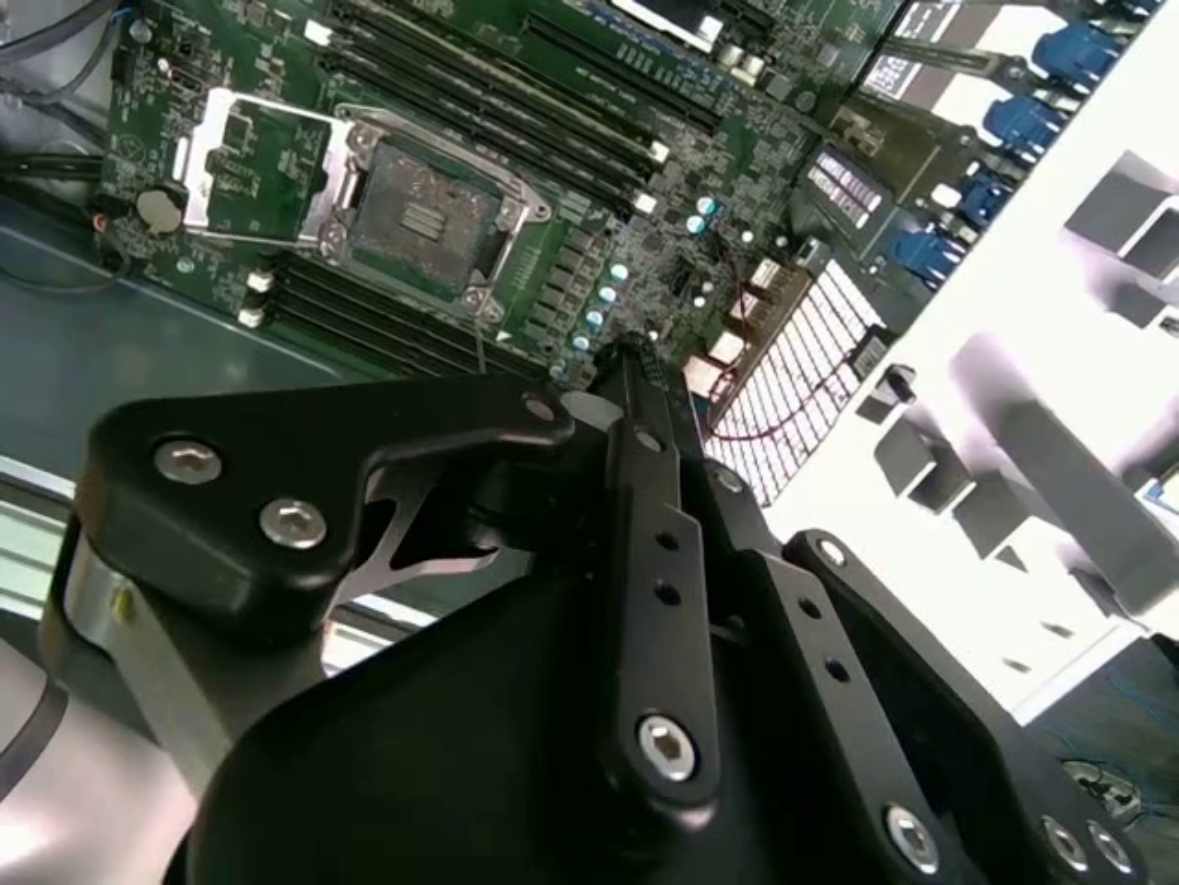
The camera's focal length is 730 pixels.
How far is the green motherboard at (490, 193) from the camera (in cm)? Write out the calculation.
Physical size ≈ 32.2 cm
Edge pixels: (102, 193), (791, 193)
Apparent size = 791 - 102 = 689 px
Distance from the camera = focal length × physical size / apparent size = 730 × 32.2 / 689 = 34.1 cm
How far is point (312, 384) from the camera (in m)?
0.36
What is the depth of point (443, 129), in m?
0.32
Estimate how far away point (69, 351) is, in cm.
30.1
